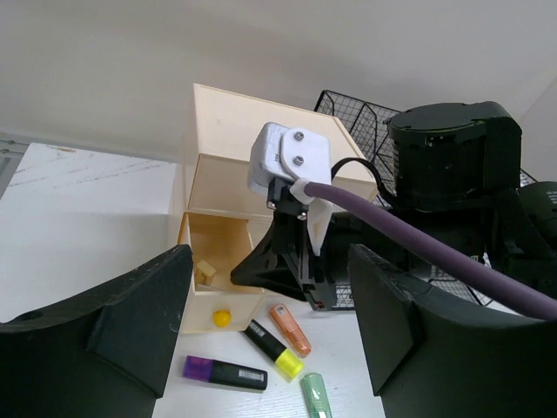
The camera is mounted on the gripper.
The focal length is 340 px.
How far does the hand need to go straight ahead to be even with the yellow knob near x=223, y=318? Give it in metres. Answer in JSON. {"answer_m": 0.054}
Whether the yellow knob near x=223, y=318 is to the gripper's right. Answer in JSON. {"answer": false}
